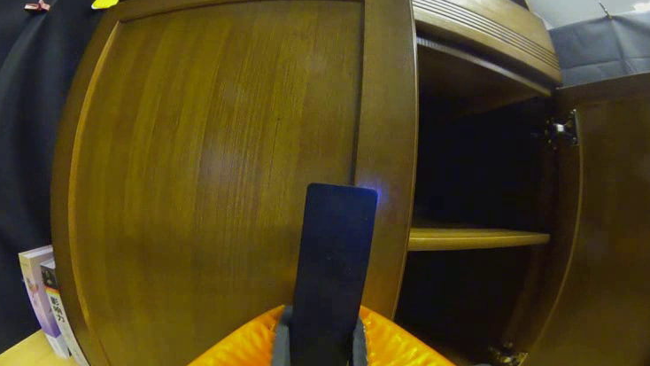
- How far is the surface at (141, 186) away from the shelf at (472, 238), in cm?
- 32.6 centimeters.
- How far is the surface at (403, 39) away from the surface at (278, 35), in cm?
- 8.9 centimeters.
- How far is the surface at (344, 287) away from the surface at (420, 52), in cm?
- 29.0 centimeters.
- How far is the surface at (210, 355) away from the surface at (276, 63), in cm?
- 19.3 centimeters.
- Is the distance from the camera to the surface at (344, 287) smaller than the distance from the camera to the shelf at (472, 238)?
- Yes.
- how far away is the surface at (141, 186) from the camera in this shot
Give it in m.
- 0.176 meters.
